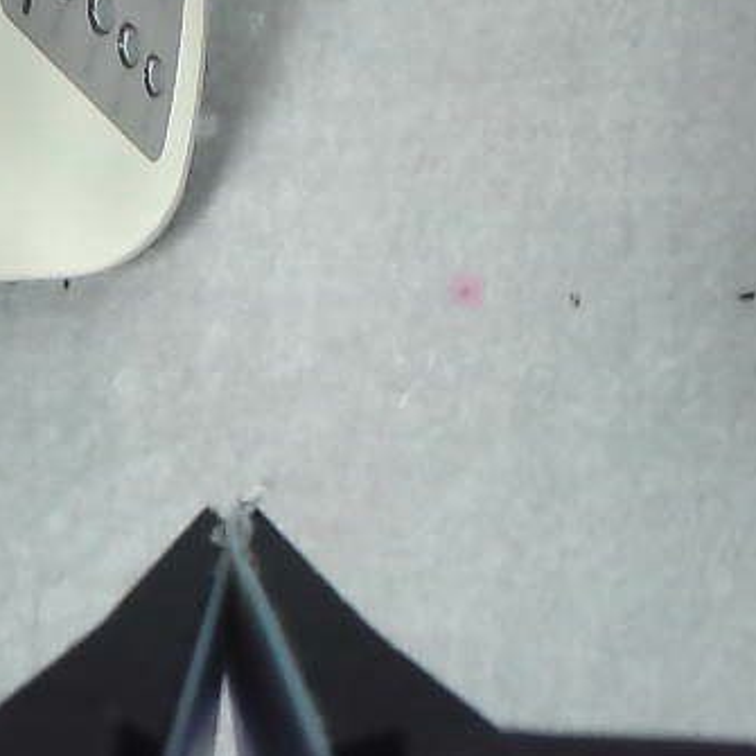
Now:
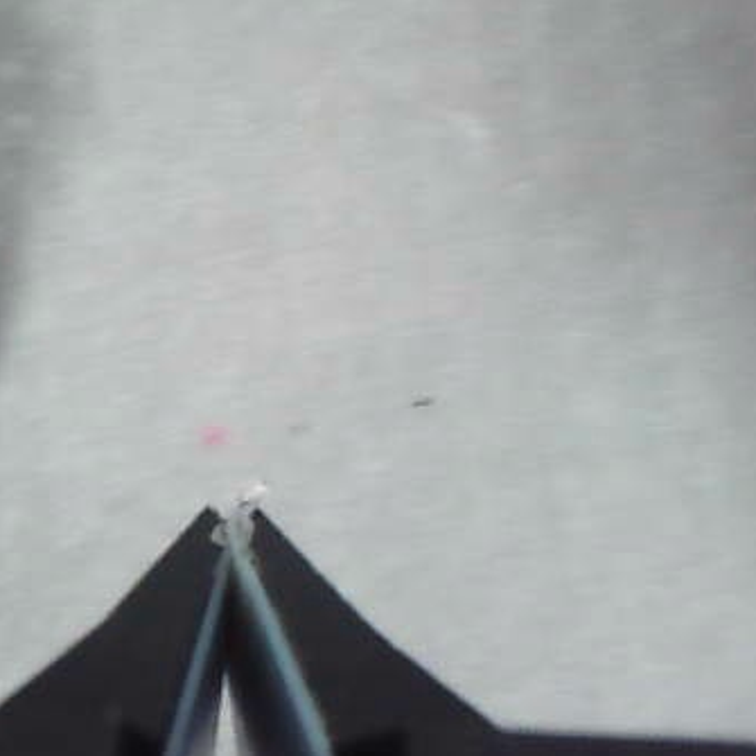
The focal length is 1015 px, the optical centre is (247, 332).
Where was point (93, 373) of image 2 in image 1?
[338, 193]
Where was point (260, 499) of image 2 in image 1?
[505, 370]
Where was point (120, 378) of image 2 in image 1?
[368, 202]
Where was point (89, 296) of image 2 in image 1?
[351, 106]
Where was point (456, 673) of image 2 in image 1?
[716, 630]
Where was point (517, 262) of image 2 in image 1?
out of view
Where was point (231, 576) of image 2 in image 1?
on the gripper
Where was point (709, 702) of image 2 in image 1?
out of view
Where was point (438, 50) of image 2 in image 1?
out of view
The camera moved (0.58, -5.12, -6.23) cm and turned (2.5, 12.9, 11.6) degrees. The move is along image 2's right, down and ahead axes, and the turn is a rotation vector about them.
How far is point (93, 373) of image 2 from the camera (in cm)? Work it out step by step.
In image 1: (338, 193)
Lens distortion: small
Without the rotation = (338, 193) rotated by (-2.5, -12.9, -11.6) degrees = (84, 245)
Parallax in y = 245 - 373 = -128 px
Pixels from centre = 245 - 332 = -87 px
Depth = (focal length × move down - pixels from centre × move ahead) / parallax = (1015 × (-5.12) - (-87) × (-6.23)) / (-128) = (-5196.8 - 542.01) / (-128) = -5738.81 / (-128) = 44.8 cm
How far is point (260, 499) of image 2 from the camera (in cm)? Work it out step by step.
In image 1: (505, 370)
Lens distortion: small
Without the rotation = (505, 370) rotated by (-2.5, -12.9, -11.6) degrees = (280, 384)
Parallax in y = 384 - 499 = -115 px
Pixels from centre = 384 - 332 = 52 px
Depth = (focal length × move down - pixels from centre × move ahead) / parallax = (1015 × (-5.12) - 52 × (-6.23)) / (-115) = (-5196.8 - (-323.96)) / (-115) = -4872.84 / (-115) = 42.4 cm
